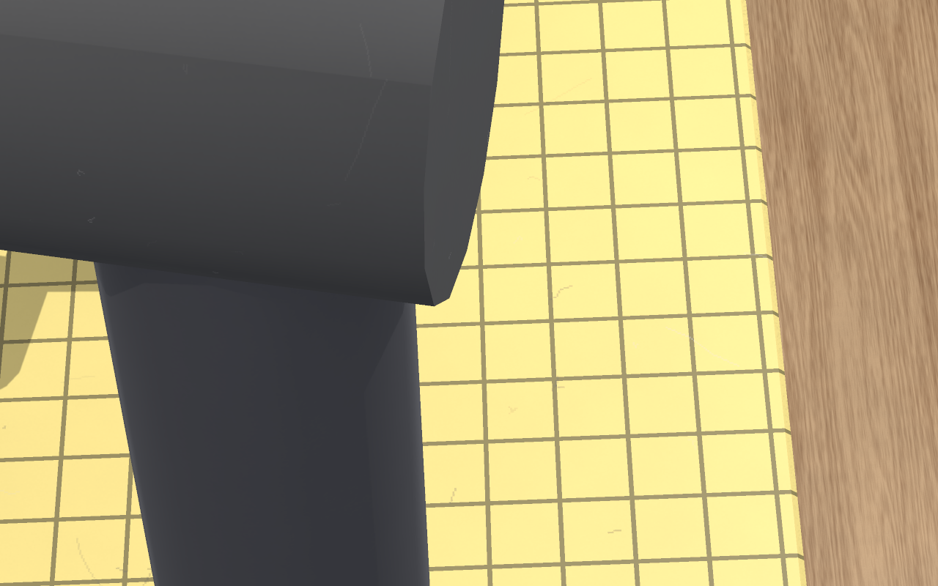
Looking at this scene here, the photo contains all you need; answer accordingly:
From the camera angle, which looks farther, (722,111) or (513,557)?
(722,111)

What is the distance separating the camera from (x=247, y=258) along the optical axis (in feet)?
1.583

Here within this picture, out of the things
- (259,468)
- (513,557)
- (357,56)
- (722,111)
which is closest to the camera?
(357,56)

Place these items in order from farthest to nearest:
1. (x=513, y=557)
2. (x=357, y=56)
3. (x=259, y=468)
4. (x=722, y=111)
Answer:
(x=722, y=111) > (x=513, y=557) > (x=259, y=468) > (x=357, y=56)

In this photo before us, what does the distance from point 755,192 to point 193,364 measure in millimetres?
428

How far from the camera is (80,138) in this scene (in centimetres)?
46.7

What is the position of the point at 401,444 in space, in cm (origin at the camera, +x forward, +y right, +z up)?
(56.8, -1.4, -3.2)

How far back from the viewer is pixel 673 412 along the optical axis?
873 millimetres

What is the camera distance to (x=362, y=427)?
548 mm

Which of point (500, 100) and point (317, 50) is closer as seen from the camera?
point (317, 50)

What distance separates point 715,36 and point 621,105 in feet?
0.149

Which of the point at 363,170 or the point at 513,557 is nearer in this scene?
the point at 363,170

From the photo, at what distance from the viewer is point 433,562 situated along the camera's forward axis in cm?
84.6

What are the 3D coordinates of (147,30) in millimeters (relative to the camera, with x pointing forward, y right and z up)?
(461, -54, 44)

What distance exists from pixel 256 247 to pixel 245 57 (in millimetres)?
36

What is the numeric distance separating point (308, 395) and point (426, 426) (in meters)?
0.344

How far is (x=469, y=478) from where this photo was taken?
2.829 ft

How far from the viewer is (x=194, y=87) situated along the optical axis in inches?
18.16

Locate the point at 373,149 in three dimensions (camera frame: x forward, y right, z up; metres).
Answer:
(0.459, -0.016, 0.024)

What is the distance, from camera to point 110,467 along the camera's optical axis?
2.853ft

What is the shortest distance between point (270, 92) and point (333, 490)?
123mm

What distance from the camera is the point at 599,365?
0.884 meters

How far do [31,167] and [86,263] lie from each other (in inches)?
17.52
